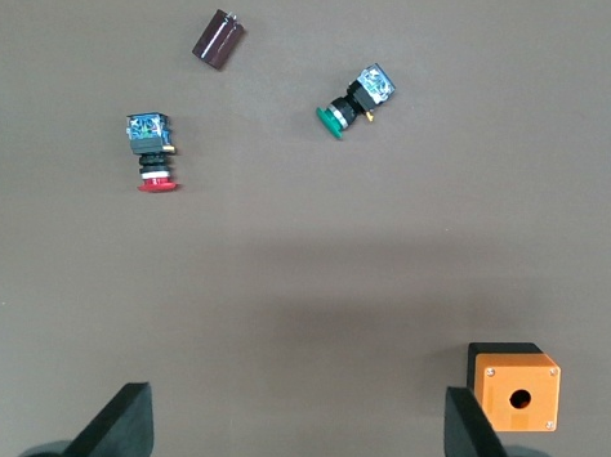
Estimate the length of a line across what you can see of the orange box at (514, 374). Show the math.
Real span ≈ 9.2 cm
Edges: (514, 343), (514, 430)
Span in the image = 430 − 343 = 87 px
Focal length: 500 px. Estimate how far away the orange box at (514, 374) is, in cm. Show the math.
Distance = focal length × real span ÷ span in the image = 500 × 9.2 ÷ 87 = 52.9 cm
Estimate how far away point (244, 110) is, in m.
0.525
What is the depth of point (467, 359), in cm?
56.3
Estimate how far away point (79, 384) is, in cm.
57.1
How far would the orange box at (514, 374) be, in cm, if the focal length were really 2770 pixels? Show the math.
Distance = focal length × real span ÷ span in the image = 2770 × 9.2 ÷ 87 = 292.9 cm
